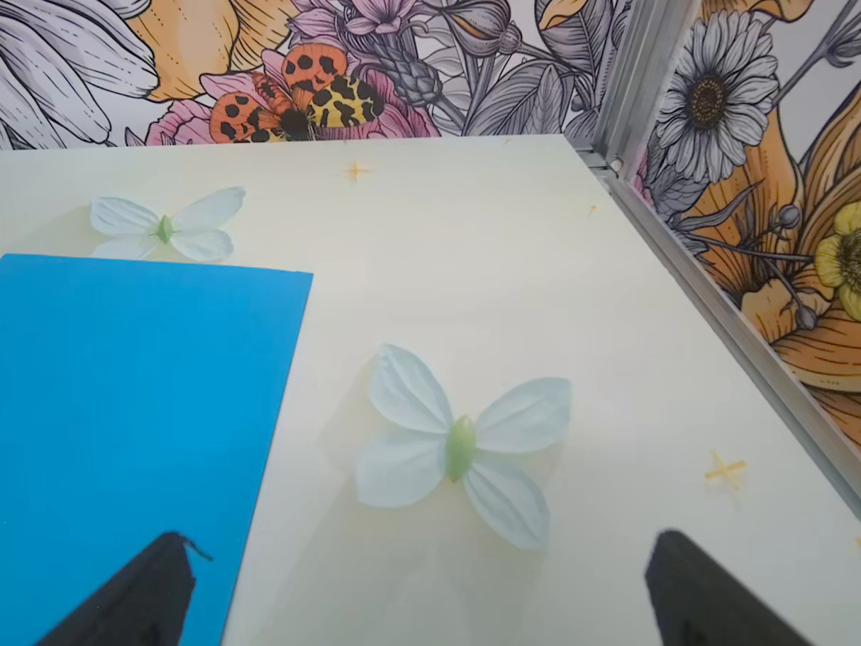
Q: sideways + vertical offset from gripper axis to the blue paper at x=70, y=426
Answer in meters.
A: Go 0.171 m to the left and 0.076 m down.
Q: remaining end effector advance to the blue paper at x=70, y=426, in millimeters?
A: I'd say 110 mm.
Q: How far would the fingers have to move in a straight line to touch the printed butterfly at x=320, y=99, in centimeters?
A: About 41.0 cm.
